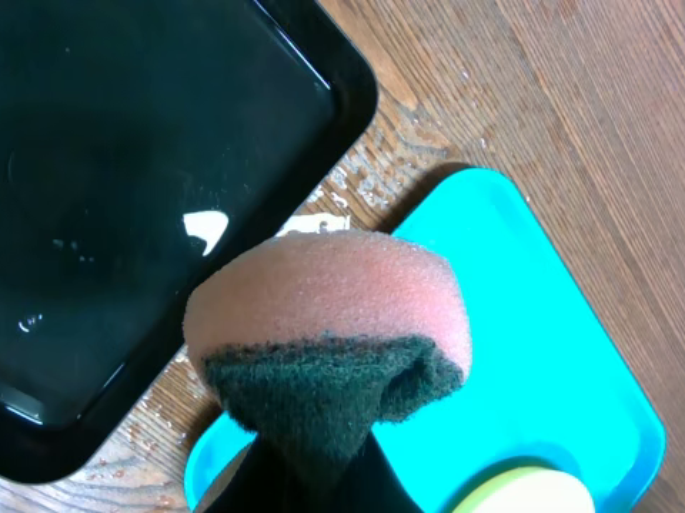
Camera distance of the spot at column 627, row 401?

Approximately 45.3 cm.

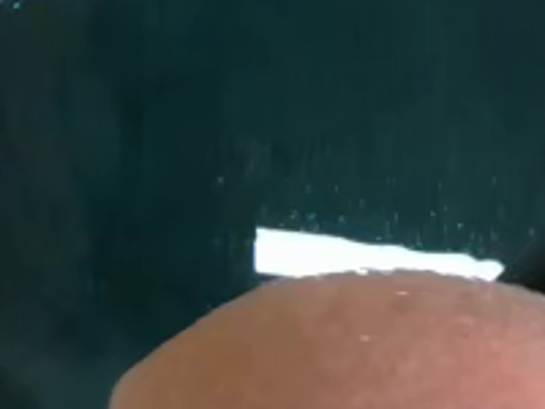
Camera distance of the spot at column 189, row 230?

Approximately 27.5 cm.

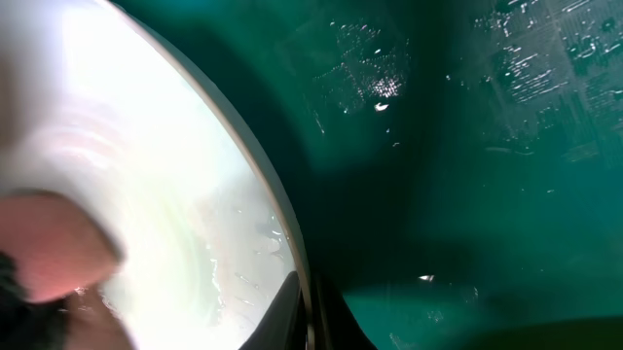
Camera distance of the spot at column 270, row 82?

Approximately 8.3 cm.

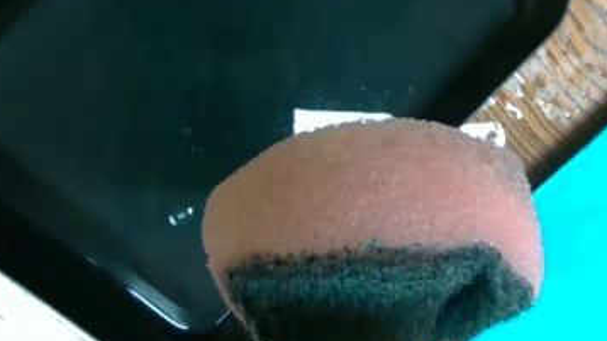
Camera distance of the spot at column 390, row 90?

Approximately 28.2 cm.

